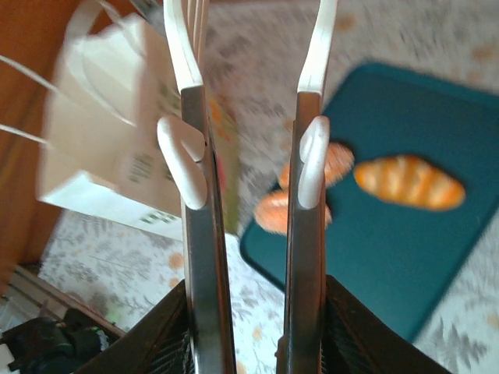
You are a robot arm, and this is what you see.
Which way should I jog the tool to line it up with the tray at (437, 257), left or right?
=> right
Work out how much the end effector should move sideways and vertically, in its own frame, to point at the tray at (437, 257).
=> right by 9.1 in and down by 6.9 in
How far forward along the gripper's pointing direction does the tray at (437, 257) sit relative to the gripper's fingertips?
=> 9.0 in
